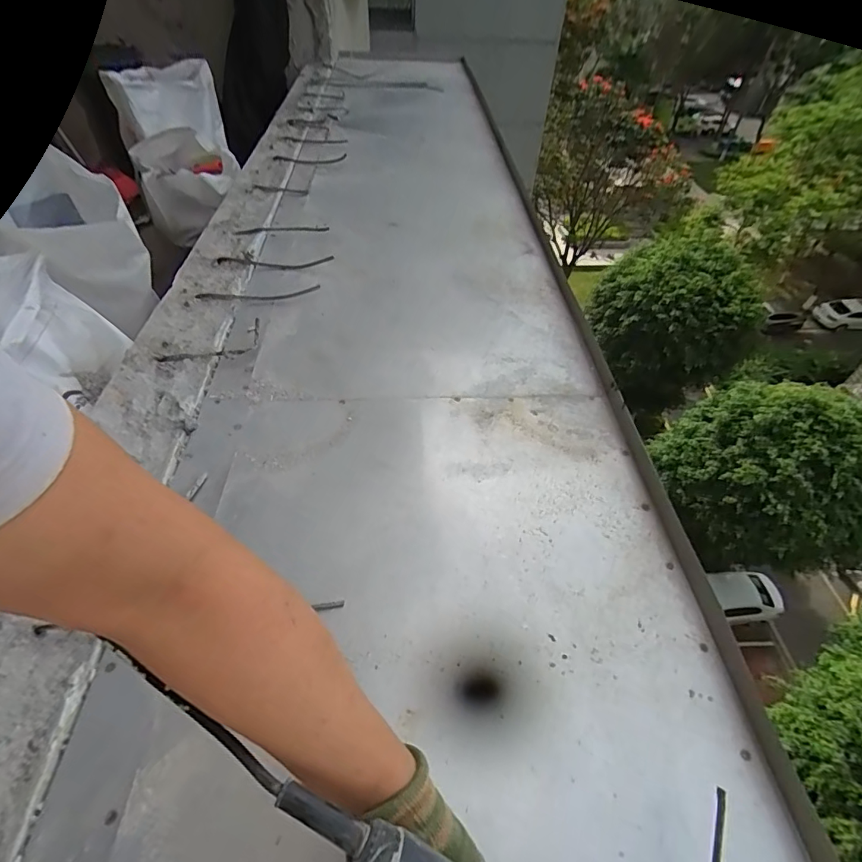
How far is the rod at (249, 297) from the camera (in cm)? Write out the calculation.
Opposite edges: (194, 298), (319, 289)
Physical span ≈ 22.1 cm
Span in the image = √((319 - 194)² + (298 - 289)²) = 125 px
Focal length ≈ 460 px
Depth = focal length × physical span / span in the image = 460 × 22.1 / 125 = 81.3 cm
